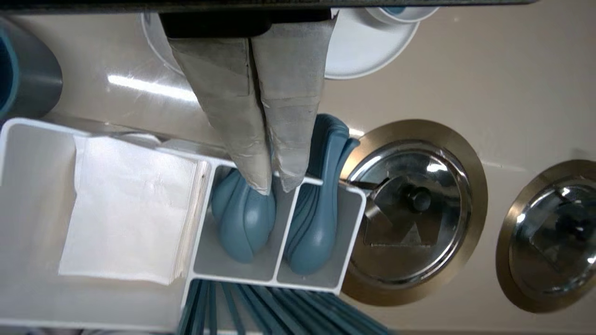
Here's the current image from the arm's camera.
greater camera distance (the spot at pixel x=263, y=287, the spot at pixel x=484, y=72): spot at pixel x=484, y=72
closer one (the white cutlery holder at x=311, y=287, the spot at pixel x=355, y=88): white cutlery holder at x=311, y=287
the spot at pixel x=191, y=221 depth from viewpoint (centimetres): 28
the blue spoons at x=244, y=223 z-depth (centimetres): 26
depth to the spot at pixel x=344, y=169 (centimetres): 42
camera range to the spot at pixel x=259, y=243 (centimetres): 27
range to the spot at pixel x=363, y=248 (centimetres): 45
